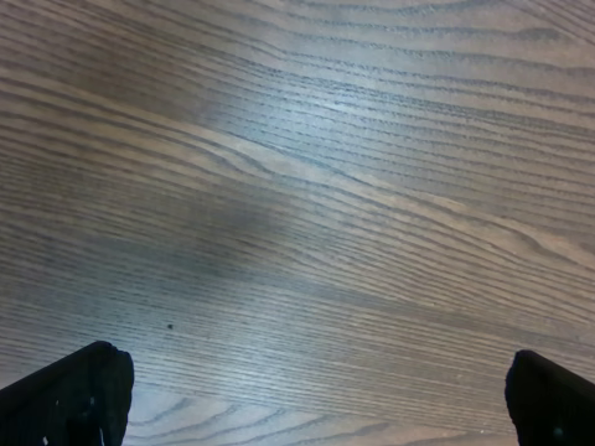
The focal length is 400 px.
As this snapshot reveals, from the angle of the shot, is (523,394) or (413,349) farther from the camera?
(413,349)

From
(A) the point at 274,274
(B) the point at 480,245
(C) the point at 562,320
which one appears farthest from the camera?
(C) the point at 562,320

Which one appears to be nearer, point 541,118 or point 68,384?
point 68,384

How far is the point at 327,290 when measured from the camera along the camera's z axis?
0.25 metres

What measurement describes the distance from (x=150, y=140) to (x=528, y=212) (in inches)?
9.52

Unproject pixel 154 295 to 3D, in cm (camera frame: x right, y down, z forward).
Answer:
(-8.2, 4.2, 23.5)

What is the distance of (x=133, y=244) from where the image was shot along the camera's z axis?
22.6cm

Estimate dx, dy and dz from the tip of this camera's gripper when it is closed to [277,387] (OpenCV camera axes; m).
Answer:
(-0.017, 0.073, 0.168)

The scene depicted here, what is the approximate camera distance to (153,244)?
0.23 m

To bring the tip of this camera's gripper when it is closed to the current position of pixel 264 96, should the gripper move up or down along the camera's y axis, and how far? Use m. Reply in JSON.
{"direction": "up", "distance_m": 0.103}

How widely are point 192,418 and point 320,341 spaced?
94mm

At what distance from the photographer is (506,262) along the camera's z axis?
0.27 meters

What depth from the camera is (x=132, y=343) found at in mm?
239

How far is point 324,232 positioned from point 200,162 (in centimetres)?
8.2

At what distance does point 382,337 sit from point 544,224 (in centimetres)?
13.7

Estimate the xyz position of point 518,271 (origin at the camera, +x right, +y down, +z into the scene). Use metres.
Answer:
(0.156, 0.035, 0.275)

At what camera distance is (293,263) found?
0.24 meters

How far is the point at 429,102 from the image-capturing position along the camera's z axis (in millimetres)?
235

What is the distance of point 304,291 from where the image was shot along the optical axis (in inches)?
9.85

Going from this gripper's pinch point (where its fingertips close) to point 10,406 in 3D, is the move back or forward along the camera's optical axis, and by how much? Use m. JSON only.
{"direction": "back", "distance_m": 0.029}

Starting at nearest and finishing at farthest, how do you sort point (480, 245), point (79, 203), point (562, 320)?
point (79, 203)
point (480, 245)
point (562, 320)

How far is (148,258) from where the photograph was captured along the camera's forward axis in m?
0.23

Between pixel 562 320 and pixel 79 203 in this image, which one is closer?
pixel 79 203

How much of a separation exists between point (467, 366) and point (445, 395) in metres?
0.03

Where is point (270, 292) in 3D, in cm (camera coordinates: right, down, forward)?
(-1.6, 4.3, 24.7)

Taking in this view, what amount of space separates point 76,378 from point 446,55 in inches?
9.31

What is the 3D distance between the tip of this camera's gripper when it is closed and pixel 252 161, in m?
0.15
